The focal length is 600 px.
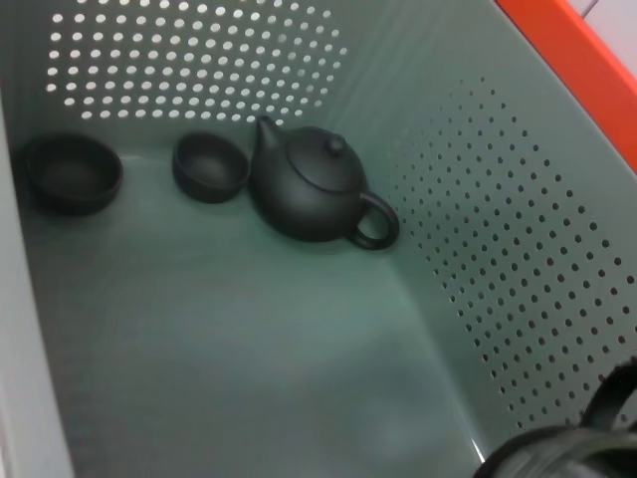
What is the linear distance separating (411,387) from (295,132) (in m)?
0.173

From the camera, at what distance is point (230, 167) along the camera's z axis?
14.75 inches

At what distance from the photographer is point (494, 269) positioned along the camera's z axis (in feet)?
1.121

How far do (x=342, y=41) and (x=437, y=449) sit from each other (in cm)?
24.2

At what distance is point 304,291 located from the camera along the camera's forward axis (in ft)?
1.196

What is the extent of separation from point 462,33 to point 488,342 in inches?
6.90

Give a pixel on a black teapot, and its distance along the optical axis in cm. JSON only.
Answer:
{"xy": [313, 184], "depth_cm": 35.5}

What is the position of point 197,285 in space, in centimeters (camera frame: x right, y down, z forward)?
(-7.1, 2.4, 33.5)

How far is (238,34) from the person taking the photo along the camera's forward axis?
326mm

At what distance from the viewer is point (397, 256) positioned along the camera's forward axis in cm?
40.5

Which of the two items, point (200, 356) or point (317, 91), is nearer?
point (200, 356)

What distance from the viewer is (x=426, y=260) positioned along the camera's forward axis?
0.385 metres

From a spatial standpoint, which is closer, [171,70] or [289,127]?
[171,70]

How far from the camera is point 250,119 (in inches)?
14.93

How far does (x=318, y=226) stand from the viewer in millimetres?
367

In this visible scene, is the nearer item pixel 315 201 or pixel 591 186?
pixel 591 186

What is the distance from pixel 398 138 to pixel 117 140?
0.563 ft

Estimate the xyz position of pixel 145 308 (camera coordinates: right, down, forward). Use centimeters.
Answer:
(-9.3, 3.4, 31.4)
